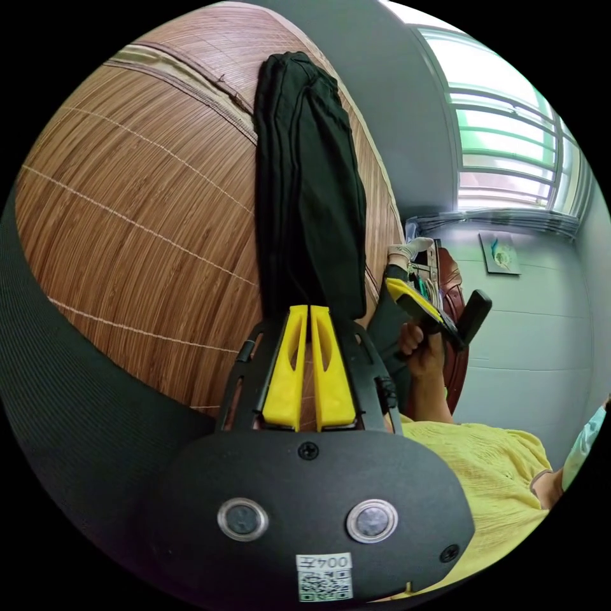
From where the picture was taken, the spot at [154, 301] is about 12.0 centimeters away.
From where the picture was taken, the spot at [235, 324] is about 19.1 centimeters away.
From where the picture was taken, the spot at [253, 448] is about 4.6 centimeters away.
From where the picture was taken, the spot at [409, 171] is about 137.3 centimeters away.
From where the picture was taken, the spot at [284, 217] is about 20.0 centimeters away.
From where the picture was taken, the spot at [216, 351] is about 17.6 centimeters away.
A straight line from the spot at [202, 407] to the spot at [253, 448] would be 16.9 centimeters long.
